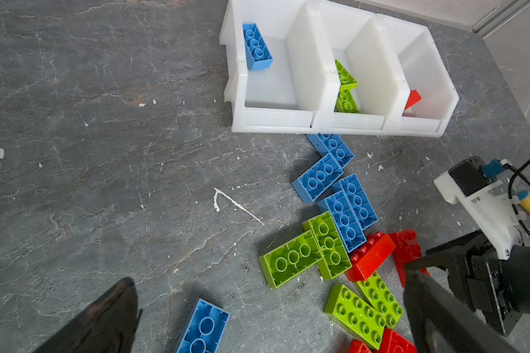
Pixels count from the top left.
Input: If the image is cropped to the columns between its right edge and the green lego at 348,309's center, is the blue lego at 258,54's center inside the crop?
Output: no
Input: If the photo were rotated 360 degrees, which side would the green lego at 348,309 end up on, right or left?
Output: right
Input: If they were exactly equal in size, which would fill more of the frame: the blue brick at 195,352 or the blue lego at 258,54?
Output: the blue brick
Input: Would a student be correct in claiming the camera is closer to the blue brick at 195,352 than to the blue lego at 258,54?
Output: yes
